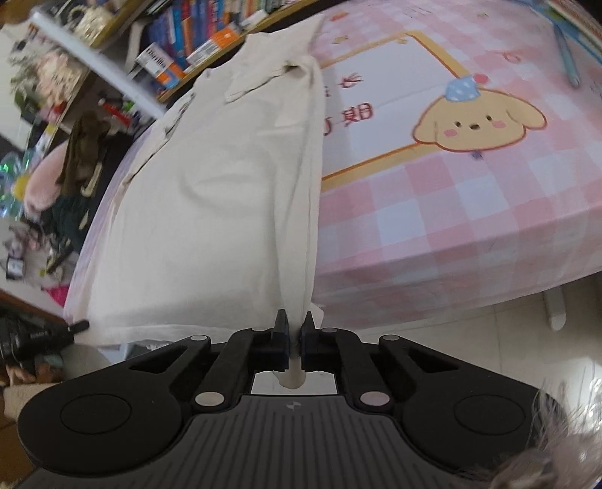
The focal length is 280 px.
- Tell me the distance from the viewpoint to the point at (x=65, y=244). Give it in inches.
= 30.8
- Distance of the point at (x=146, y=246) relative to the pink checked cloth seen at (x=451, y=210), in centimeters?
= 34.4
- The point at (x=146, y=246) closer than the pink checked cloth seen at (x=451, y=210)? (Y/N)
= N
